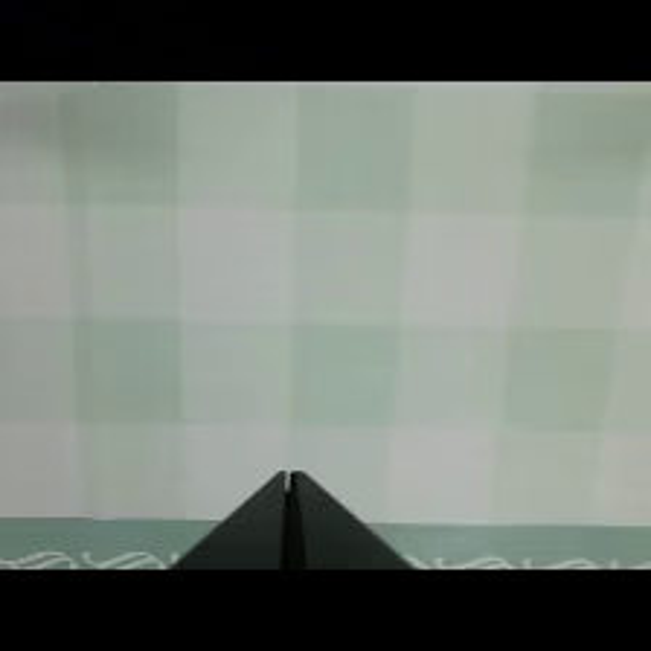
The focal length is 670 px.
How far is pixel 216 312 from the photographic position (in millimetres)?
255

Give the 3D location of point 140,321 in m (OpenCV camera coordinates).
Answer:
(-0.054, -0.016, 0.255)

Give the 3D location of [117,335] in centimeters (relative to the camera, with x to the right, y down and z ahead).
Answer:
(-6.4, -1.0, 25.7)

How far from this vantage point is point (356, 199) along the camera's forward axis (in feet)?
0.805

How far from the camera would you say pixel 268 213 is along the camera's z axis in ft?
0.808

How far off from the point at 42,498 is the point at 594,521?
0.229 m

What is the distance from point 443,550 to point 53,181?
0.698ft

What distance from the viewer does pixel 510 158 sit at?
242mm

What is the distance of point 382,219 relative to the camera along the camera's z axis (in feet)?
0.812

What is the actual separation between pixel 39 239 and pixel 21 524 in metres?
0.118

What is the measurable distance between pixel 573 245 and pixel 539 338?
0.037 metres

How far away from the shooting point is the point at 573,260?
252 mm

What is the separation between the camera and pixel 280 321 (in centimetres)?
25.7

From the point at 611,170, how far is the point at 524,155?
32 millimetres

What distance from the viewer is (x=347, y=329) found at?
25.8 cm

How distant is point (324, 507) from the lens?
0.541ft

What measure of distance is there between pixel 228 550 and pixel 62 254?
153mm

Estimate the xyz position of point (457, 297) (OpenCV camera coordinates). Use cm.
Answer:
(6.7, -2.5, 25.6)
